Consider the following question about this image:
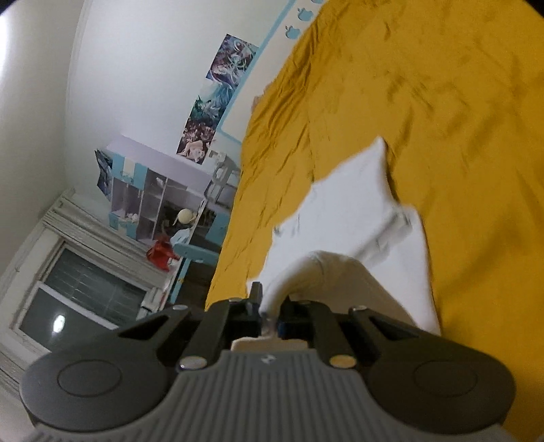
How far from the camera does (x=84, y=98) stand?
6.258 feet

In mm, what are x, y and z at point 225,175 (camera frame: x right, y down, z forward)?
(-382, -448, 2083)

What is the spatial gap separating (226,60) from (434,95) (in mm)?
1871

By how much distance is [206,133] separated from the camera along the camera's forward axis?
7.147 ft

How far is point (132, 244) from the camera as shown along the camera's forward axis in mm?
2933

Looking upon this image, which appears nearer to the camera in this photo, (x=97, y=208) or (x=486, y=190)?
(x=486, y=190)

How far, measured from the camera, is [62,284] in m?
2.439

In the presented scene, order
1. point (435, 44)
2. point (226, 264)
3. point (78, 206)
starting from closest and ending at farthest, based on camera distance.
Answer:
point (435, 44), point (226, 264), point (78, 206)

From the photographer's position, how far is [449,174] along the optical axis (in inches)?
8.92

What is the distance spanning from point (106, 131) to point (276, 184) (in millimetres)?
2352

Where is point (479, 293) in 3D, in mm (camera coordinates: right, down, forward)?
(160, 50, 143)

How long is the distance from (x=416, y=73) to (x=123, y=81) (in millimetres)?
2476

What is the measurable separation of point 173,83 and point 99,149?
4.283ft

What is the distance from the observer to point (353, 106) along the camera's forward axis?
58.5 centimetres

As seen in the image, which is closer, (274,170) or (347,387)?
(347,387)

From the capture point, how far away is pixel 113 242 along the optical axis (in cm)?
280.6

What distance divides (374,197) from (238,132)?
1976 millimetres

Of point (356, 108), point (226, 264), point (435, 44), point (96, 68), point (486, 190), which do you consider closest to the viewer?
point (486, 190)

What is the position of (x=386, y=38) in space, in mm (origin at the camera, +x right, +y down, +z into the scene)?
(348, -579, 558)

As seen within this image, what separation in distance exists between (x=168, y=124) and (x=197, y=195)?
766mm

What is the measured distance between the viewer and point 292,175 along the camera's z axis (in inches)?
33.27

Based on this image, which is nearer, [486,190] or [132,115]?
[486,190]

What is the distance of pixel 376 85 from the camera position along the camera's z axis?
497mm
